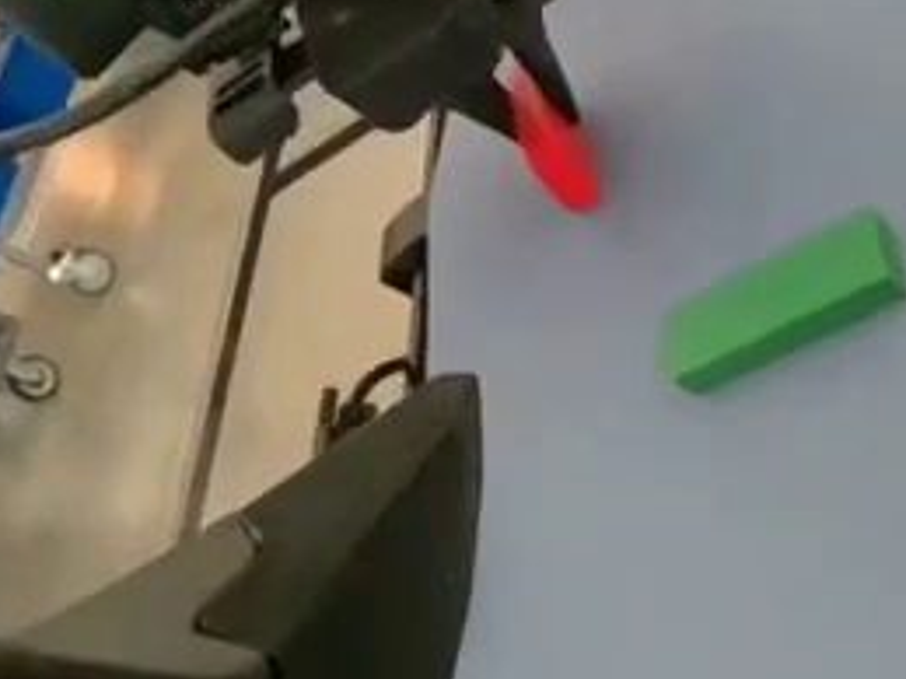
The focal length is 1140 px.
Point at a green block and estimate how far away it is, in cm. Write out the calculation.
Pixel: (785, 299)
Edges: (662, 364), (897, 246)
Apparent size = sqrt((897 - 662)^2 + (364 - 246)^2) = 263 px
True size: about 7.9 cm
Distance from the camera = focal length * true size / apparent size = 1140 * 7.9 / 263 = 34.2 cm
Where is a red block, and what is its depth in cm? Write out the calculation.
Pixel: (554, 145)
Edges: (514, 69), (586, 213)
Apparent size = sqrt((586 - 514)^2 + (213 - 69)^2) = 161 px
True size: about 6.3 cm
Distance from the camera = focal length * true size / apparent size = 1140 * 6.3 / 161 = 44.6 cm
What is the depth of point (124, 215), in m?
3.140
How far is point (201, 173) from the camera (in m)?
2.906
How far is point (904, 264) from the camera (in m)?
0.319
